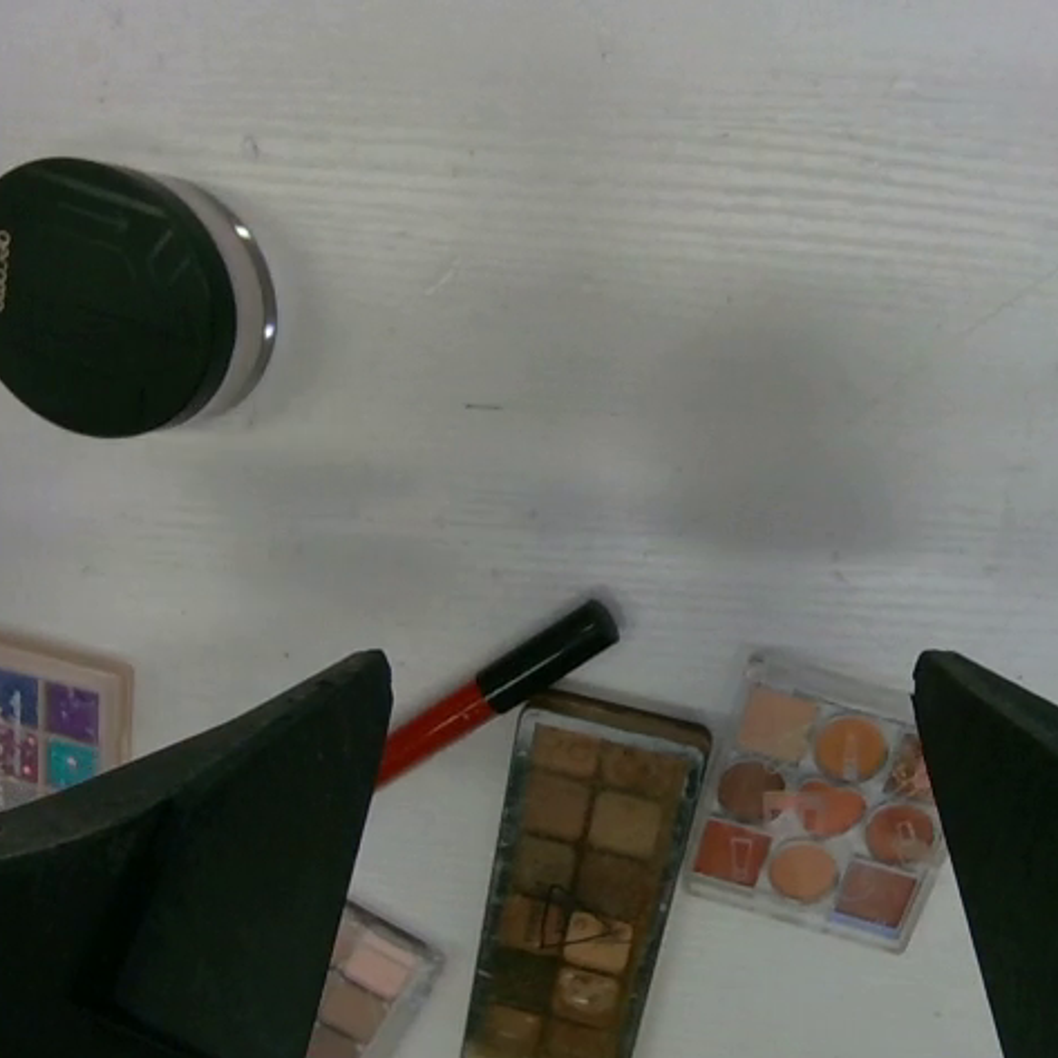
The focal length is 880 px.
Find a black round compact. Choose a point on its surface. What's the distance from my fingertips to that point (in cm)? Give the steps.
Where the fingertips would meet: pixel (645, 681), depth ≈ 14.9 cm
Black round compact: pixel (117, 291), depth ≈ 19.6 cm
Ahead = object depth - fingertip depth = 19.6 - 14.9 = 4.7 cm
Right of the fingertips ≈ -12.0 cm
Down from the fingertips ≈ -8.0 cm
Straight-line distance = sqrt(ahead^2 + right^2 + down^2) = sqrt(4.7^2 + (-12.0)^2 + (-8.0)^2) = 15.2 cm
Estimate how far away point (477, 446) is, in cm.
22.4
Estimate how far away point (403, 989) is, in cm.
27.0
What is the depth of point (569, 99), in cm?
19.9
